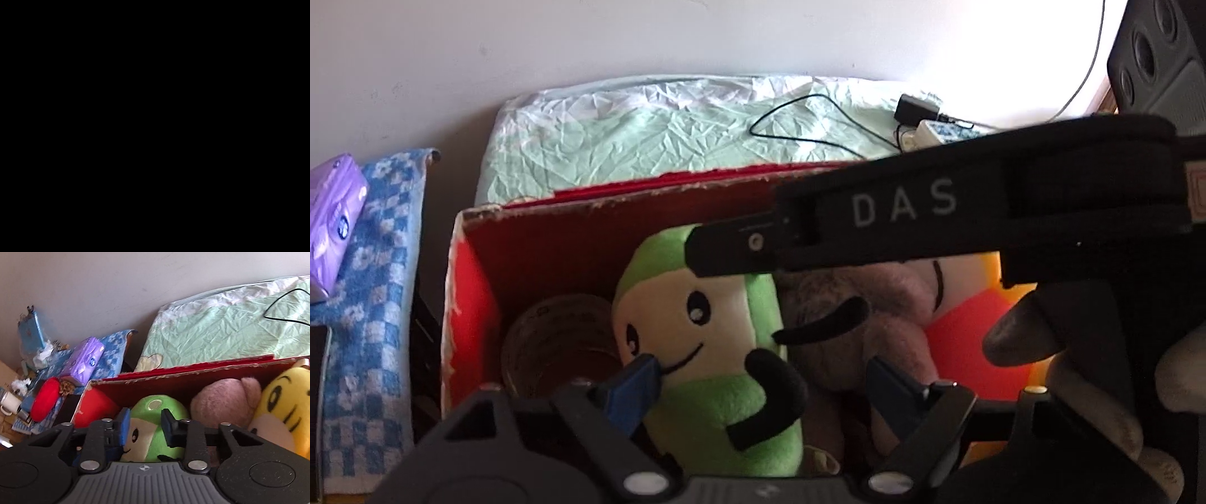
Q: camera to the pink plush at 224,401 distance pls
Round it.
A: 0.15 metres
Q: depth of the surface at 22,304
Round it.
A: 0.71 metres
Q: Camera-to-purple tissue pack at 86,362 range? Round it.
A: 0.53 metres
Q: Pick the farther one: the yellow tiger plush at 298,411 or the surface at 190,281.
A: the surface at 190,281
Q: Say the depth of the surface at 133,446. Round it.
A: 0.18 metres
